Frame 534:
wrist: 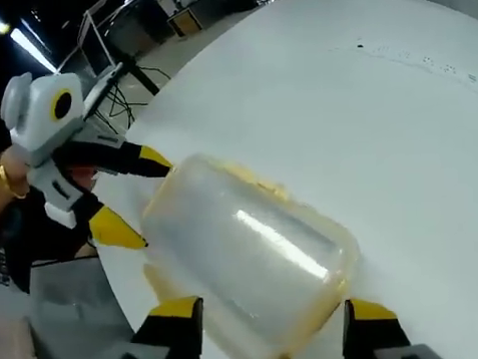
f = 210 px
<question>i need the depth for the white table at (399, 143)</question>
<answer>0.174m</answer>
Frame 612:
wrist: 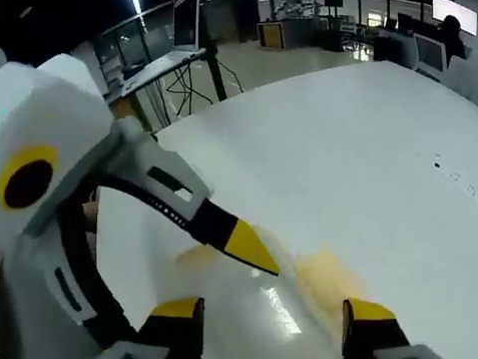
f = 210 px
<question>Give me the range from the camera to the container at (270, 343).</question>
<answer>0.157m</answer>
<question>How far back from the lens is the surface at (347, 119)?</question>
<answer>0.380m</answer>
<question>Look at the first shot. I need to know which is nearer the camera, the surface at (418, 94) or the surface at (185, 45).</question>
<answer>The surface at (418, 94)</answer>
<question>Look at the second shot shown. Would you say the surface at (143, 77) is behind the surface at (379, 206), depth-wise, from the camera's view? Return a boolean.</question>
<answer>True</answer>
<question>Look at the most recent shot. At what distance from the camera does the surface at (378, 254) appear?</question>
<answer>0.188m</answer>
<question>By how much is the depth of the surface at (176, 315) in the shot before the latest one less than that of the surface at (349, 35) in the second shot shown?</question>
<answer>3.203m</answer>
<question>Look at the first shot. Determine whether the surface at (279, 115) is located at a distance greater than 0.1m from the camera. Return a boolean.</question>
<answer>True</answer>
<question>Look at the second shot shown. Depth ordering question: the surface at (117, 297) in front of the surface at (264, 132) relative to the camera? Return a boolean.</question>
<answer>True</answer>
